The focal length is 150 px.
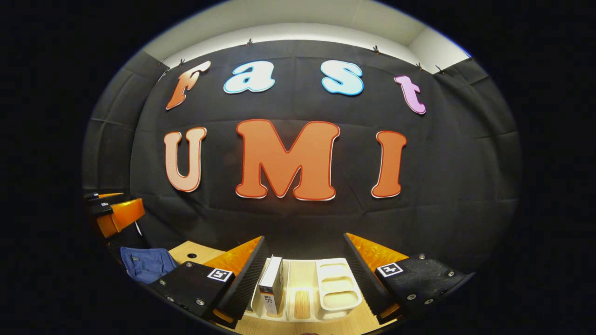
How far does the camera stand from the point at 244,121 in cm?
46.0

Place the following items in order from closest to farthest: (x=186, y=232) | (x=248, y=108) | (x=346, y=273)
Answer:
(x=346, y=273)
(x=248, y=108)
(x=186, y=232)

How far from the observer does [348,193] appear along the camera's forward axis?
0.51 m

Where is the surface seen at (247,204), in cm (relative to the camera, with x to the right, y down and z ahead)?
(-16.6, 9.1, 51.6)

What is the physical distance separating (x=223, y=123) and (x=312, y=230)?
21.35 inches

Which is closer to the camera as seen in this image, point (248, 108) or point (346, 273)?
point (346, 273)

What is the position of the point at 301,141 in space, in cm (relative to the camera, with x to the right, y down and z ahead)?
(2.3, -14.5, 46.7)

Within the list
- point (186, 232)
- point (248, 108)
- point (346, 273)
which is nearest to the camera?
point (346, 273)

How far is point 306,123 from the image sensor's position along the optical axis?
464 mm

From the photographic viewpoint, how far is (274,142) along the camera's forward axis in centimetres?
46.7

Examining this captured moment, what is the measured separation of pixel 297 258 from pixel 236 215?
0.32 metres

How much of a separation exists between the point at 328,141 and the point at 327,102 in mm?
168

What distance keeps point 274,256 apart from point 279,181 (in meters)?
0.36

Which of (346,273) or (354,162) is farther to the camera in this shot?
(354,162)

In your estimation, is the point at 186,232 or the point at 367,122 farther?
the point at 186,232

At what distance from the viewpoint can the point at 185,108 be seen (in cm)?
46.6

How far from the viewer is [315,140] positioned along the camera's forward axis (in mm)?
467

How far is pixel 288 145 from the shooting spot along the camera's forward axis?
471 mm

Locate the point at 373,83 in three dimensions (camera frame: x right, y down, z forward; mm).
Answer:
(327, -463, 444)

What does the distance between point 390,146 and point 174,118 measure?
92.2 centimetres

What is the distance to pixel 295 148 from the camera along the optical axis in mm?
470

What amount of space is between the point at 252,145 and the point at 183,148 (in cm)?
32.4

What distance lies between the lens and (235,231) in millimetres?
545
